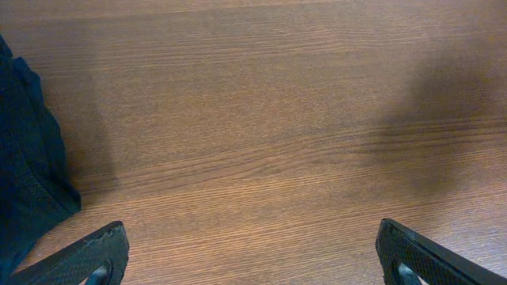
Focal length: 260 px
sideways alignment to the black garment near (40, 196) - left: 186 mm
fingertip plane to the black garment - 106 mm
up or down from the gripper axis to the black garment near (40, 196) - down
